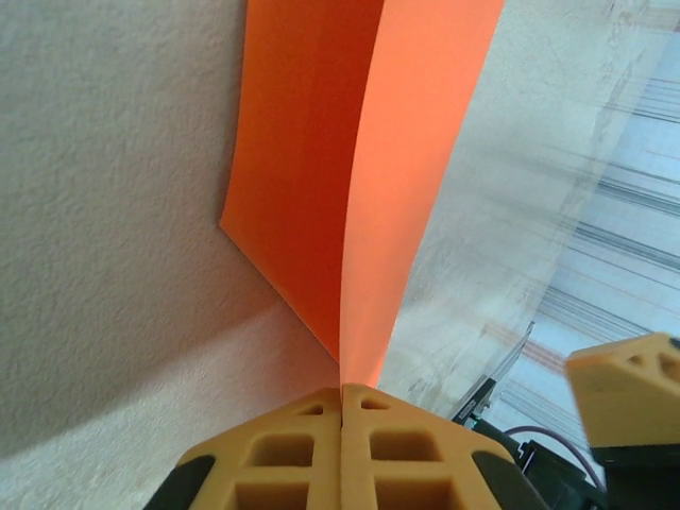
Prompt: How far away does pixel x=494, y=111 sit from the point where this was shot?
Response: 173 millimeters

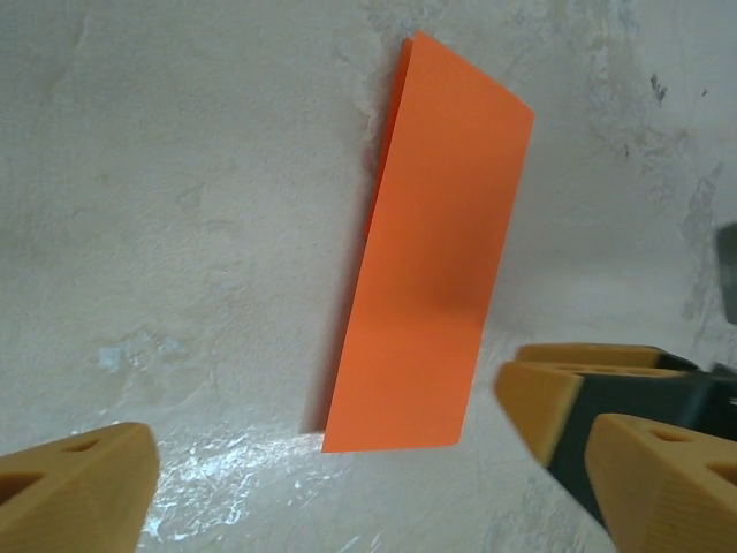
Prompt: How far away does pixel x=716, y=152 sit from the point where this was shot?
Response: 464 millimeters

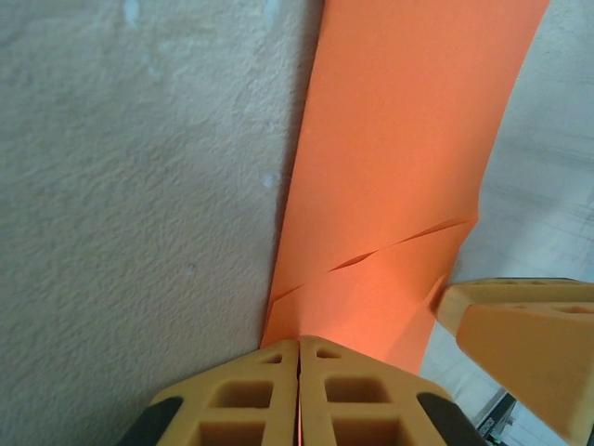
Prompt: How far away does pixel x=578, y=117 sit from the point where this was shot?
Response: 195 millimeters

